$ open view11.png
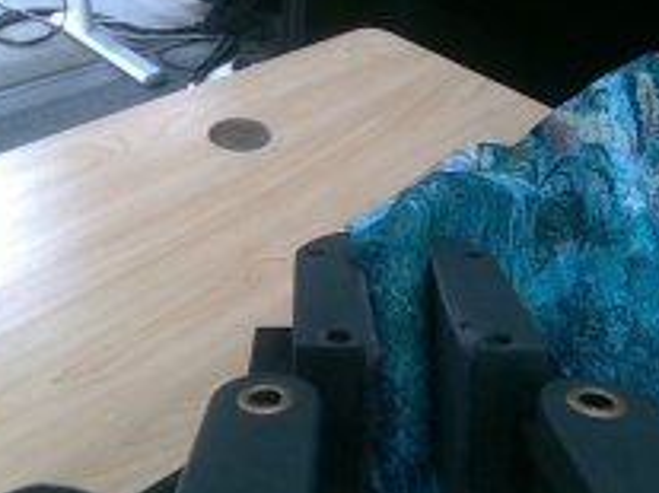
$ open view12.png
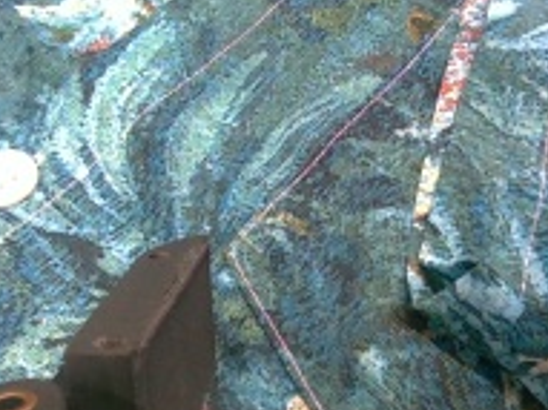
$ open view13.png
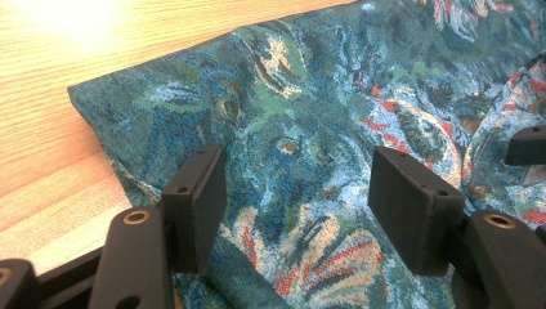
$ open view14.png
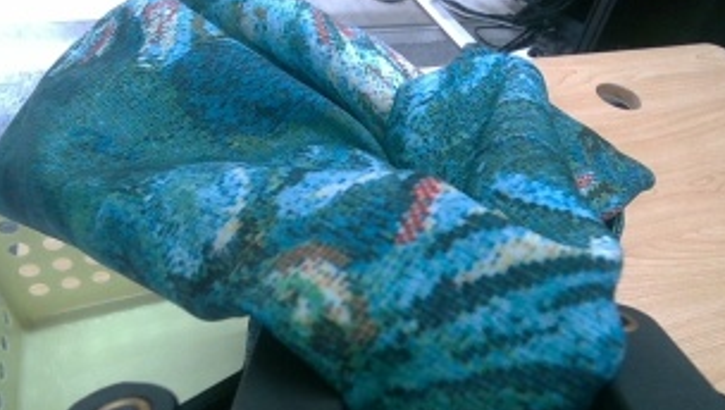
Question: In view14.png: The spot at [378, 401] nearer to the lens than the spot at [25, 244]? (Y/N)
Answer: Y.

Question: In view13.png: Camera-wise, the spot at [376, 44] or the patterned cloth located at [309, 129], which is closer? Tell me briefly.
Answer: The closer one is the patterned cloth located at [309, 129].

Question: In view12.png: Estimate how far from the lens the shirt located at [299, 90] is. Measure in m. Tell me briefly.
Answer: Depth: 0.155 m.

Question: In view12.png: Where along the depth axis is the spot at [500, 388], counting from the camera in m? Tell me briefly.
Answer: Roughly 0.095 m from the viewpoint.

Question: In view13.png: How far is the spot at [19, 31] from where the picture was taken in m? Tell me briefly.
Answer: Its depth is about 0.125 m.

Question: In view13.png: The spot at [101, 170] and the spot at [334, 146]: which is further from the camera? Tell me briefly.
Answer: Probably the spot at [334, 146].

